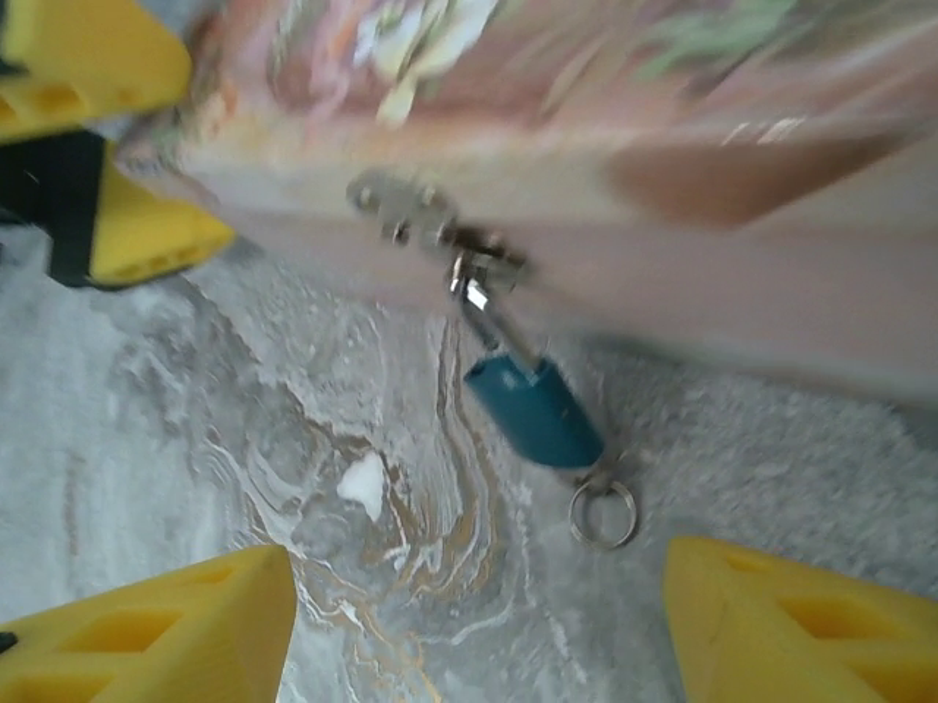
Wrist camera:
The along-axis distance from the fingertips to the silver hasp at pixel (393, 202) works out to 1 inch.
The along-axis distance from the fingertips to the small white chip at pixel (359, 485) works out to 3 inches.
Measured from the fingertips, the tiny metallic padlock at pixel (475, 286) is 2 inches away.
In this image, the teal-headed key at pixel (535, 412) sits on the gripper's right.
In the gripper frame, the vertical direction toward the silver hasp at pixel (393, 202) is up.
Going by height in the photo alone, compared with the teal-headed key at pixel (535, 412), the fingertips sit lower.
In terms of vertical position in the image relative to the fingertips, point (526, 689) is further down.
